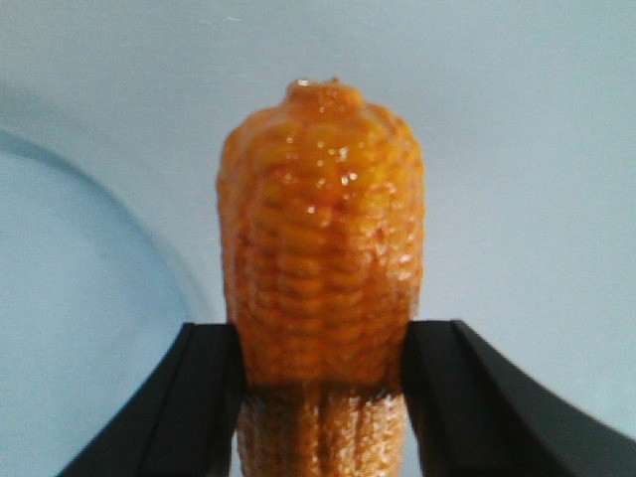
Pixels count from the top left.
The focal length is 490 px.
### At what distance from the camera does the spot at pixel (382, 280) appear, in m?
Estimated at 0.098 m.

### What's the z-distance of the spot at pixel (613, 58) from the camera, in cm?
18.0 cm from the camera.

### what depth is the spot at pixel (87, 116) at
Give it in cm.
The spot at pixel (87, 116) sits about 18.0 cm away.

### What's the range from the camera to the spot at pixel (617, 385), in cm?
Approximately 20.0 cm.

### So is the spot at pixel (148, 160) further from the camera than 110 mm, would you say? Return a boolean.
True

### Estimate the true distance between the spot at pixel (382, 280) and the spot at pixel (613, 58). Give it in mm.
Roughly 146 mm in a straight line.

